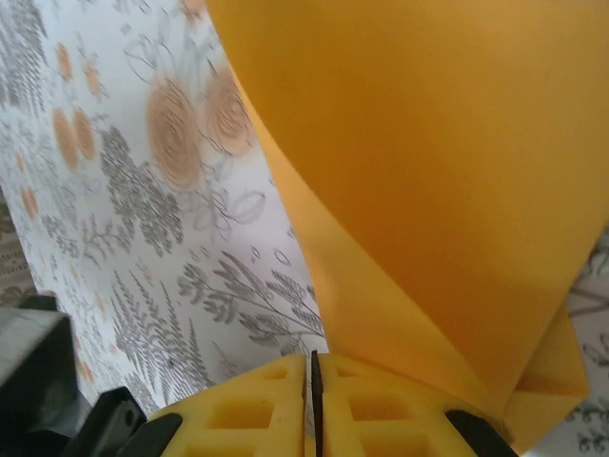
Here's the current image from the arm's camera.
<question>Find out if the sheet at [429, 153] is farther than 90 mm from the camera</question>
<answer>No.</answer>
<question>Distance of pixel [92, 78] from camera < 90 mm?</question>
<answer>No.</answer>
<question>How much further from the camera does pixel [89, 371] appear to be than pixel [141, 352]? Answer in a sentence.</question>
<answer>Measured from the camera, pixel [89, 371] sits behind pixel [141, 352] by 167 mm.</answer>
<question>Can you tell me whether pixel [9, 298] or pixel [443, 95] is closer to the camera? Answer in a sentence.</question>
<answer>When pixel [9, 298] and pixel [443, 95] are compared by distance to the camera, the closer is pixel [443, 95].</answer>
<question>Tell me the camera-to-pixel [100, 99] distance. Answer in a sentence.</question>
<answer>In this image, the depth of pixel [100, 99] is roughly 185 mm.</answer>
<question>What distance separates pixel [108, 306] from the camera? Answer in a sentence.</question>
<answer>Measured from the camera, pixel [108, 306] is 283 mm away.</answer>
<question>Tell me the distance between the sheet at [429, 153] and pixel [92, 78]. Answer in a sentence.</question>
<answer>Taking depth into account, the sheet at [429, 153] and pixel [92, 78] are 185 mm apart.</answer>
